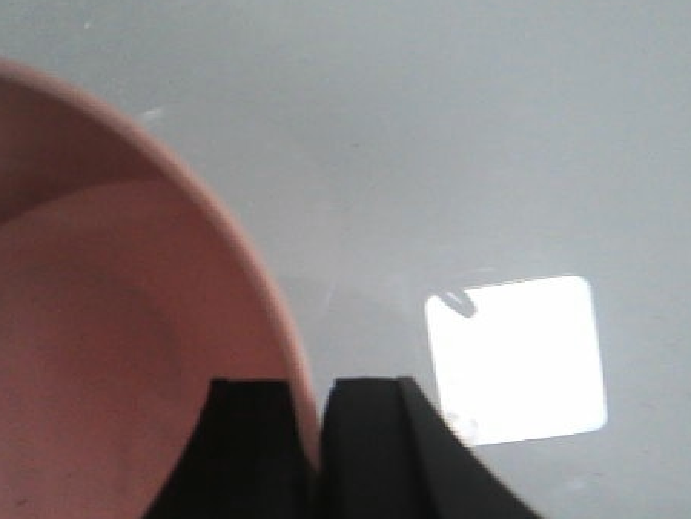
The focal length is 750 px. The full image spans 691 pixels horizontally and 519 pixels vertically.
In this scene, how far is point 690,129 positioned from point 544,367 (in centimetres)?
8.6

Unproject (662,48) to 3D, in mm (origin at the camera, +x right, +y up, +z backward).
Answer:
(96, 64, -235)

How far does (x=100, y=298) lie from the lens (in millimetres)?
174

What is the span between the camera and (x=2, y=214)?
6.68 inches

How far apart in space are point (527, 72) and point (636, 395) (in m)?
0.107

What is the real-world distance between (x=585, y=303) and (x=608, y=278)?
0.010 metres

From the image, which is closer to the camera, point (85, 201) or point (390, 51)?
point (85, 201)

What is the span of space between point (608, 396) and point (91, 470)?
16.1 cm

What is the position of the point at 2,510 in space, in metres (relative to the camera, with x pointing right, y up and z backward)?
(-0.079, -0.058, -0.173)

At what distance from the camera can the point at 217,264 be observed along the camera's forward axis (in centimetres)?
22.8

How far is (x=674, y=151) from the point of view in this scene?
0.786 ft

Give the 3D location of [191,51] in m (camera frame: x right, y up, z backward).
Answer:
(-0.049, 0.066, -0.234)

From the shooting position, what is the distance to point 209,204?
9.43 inches

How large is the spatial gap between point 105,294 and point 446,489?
0.109 m

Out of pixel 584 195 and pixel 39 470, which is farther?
pixel 584 195

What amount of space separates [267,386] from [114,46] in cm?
16.0

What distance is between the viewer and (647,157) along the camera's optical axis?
24.0cm

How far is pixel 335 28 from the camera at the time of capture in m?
0.234

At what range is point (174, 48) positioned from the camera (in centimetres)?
23.4

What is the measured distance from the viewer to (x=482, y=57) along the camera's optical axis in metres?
0.235

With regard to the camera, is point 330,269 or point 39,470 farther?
point 330,269
